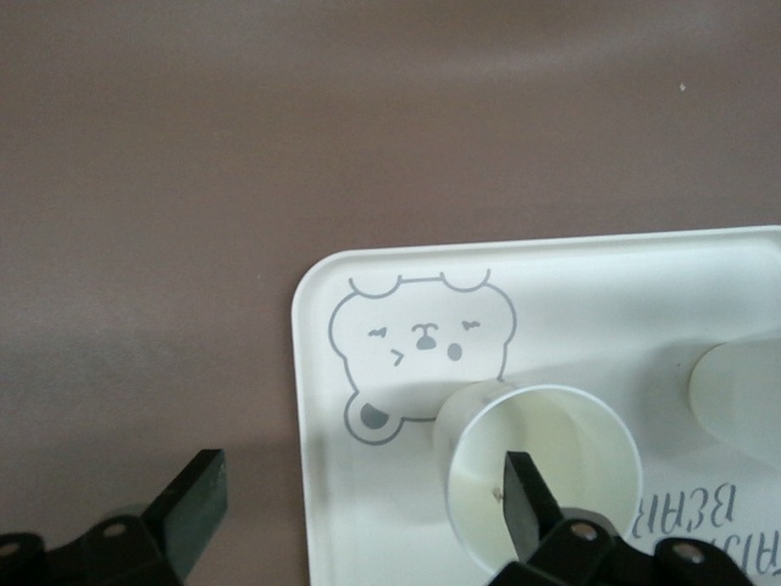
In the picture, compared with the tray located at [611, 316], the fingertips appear lower.
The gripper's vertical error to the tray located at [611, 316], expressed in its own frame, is 4.2 cm up.
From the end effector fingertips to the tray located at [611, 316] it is 17.9 cm.
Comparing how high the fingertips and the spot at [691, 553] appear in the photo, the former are higher.
